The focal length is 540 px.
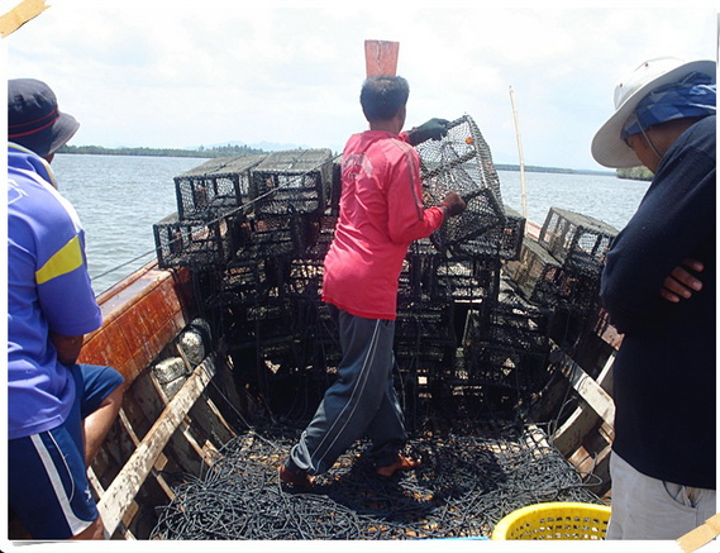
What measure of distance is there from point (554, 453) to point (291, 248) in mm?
2210

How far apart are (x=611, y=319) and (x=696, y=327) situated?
24cm

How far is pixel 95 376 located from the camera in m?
2.06

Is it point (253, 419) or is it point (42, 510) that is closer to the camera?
point (42, 510)

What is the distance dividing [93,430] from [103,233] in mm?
13575

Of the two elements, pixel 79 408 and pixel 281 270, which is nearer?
pixel 79 408

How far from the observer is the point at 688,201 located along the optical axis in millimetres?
1373

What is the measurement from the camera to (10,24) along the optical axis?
1549mm

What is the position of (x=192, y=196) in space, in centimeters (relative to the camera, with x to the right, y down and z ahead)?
(-123, -59, 395)

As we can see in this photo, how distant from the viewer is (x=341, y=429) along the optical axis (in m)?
2.91

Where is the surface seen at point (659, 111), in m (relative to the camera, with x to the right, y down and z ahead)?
(0.90, -0.50, 1.61)

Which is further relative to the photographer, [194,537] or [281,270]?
[281,270]

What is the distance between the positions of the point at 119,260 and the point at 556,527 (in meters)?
11.1

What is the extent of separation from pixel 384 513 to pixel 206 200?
2549 millimetres

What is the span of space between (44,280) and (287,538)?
1768mm

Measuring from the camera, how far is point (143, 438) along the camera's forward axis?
2962 millimetres

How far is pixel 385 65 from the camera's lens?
3.67m

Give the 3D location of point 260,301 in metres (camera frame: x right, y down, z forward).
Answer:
(-0.70, 0.18, 3.78)

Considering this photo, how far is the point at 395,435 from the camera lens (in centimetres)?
313

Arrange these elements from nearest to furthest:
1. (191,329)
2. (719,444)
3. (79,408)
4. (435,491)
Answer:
(719,444) < (79,408) < (435,491) < (191,329)

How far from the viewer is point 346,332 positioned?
115 inches

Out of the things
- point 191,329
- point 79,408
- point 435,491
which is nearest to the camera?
point 79,408

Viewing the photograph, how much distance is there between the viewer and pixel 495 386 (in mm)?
4020
